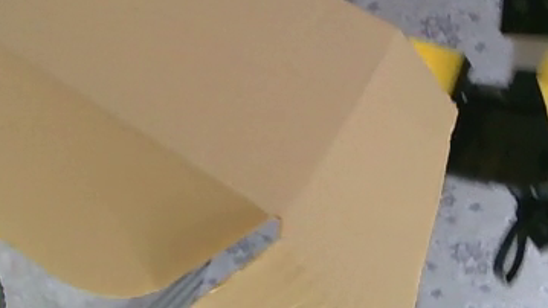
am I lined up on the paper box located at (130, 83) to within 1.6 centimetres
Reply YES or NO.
NO.

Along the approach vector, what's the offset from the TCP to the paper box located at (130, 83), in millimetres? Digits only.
53

